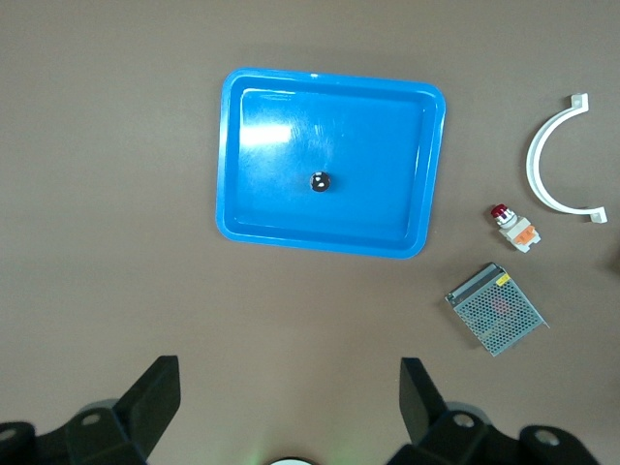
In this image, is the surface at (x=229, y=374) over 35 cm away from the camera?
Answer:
Yes
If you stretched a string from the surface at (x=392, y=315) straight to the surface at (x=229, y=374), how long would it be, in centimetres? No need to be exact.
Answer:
31 cm
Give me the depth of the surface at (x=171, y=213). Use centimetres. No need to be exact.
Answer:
63 cm
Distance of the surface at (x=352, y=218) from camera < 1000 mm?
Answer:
Yes
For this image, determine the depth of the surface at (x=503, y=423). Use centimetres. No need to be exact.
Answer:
67 cm
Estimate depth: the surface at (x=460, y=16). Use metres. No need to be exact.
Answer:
0.55 m
